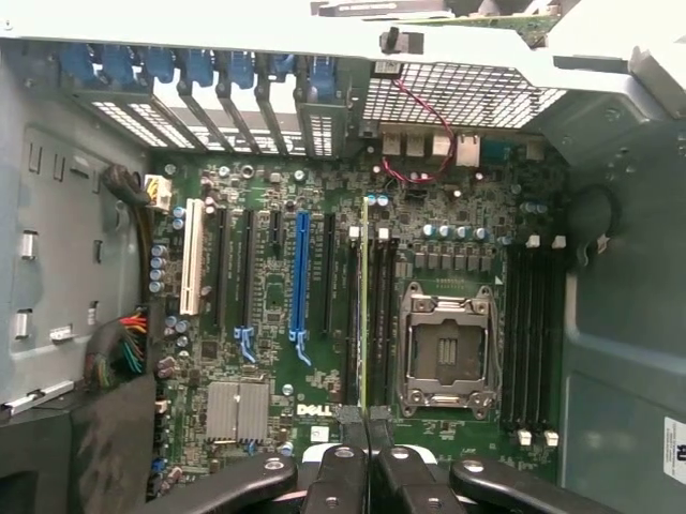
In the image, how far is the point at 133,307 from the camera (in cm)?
31.2

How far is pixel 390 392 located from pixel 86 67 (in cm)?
28.2

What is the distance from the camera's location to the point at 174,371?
1.052 ft

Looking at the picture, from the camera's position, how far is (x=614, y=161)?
261 millimetres

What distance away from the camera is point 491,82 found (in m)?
0.23

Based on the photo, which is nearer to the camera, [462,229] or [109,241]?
[109,241]

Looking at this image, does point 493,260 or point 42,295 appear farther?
point 493,260

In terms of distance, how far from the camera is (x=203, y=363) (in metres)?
0.32

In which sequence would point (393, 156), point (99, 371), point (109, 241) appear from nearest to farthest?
point (99, 371)
point (109, 241)
point (393, 156)

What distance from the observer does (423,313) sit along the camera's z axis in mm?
320

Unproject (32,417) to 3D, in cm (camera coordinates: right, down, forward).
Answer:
(-14.4, 7.2, 19.4)

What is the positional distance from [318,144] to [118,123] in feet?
0.42

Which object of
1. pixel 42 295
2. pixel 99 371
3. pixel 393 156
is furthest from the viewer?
pixel 393 156

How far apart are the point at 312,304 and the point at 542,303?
18.0 cm

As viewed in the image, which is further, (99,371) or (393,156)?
(393,156)

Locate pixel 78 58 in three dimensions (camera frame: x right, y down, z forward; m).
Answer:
(-0.130, -0.101, 0.206)

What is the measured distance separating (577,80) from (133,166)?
0.926 ft

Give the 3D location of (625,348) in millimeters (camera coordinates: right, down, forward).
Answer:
(179, 55, 263)

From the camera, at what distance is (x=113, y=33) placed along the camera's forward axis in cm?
17.7

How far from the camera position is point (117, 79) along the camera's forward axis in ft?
0.71

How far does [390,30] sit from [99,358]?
0.24 m

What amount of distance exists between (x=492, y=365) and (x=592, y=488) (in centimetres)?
10.2

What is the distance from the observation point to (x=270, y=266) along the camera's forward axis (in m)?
0.33
